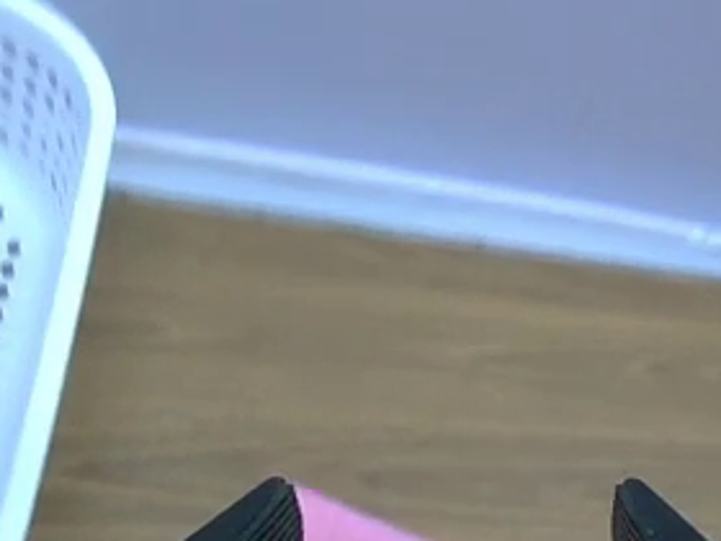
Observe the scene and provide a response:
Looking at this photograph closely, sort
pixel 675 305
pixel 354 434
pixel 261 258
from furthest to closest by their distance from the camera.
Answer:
pixel 675 305 > pixel 261 258 > pixel 354 434

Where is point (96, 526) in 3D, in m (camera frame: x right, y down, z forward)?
(-0.106, 0.104, 0.415)

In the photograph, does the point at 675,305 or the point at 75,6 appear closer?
the point at 75,6

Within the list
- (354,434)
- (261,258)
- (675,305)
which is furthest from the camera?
(675,305)

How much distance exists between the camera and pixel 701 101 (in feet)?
1.72

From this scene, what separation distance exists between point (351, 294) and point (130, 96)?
0.15 m

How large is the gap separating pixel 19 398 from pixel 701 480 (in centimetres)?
32.4

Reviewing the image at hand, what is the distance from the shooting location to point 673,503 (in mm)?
482

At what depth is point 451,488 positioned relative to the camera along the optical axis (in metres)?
0.46

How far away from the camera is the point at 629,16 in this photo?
483 millimetres

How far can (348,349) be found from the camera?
1.613ft

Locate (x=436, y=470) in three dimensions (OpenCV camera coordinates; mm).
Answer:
(36, 93, 463)

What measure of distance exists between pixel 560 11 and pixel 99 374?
26.8 centimetres

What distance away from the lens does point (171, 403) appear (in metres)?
0.45

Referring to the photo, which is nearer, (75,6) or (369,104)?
(75,6)

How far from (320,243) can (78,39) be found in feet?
0.49

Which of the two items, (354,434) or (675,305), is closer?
(354,434)

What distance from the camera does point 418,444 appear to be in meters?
0.47

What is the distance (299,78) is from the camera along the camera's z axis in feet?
1.71

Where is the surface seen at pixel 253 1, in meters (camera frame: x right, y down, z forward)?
(-0.047, -0.121, 0.483)

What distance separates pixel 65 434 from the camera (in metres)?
0.43

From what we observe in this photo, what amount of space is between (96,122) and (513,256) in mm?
234

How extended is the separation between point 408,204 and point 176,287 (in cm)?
14.2
